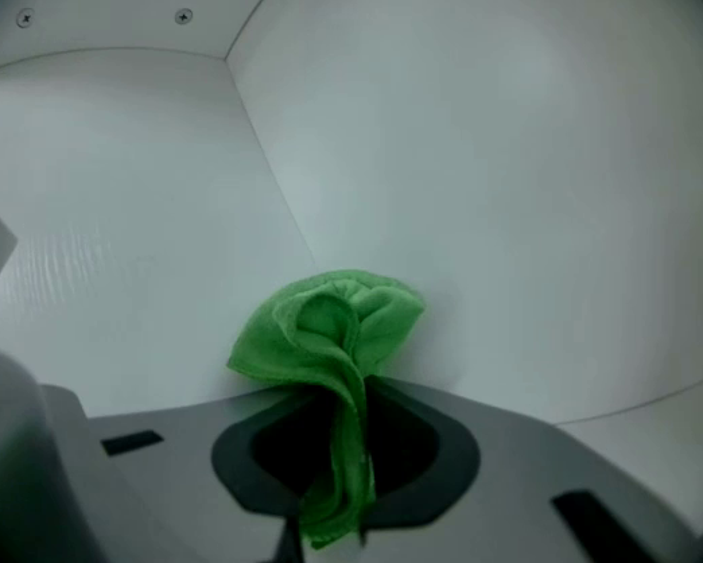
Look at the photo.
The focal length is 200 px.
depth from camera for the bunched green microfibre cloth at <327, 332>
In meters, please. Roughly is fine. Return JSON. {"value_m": 0.10}
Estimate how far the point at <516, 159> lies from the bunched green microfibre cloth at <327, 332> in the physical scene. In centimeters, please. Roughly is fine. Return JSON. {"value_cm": 11}
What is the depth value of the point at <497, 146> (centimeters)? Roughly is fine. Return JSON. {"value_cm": 6}
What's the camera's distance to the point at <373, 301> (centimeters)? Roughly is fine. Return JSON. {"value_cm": 10}
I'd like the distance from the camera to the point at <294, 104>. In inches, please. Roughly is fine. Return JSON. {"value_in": 4}
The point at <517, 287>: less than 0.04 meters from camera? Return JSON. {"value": false}
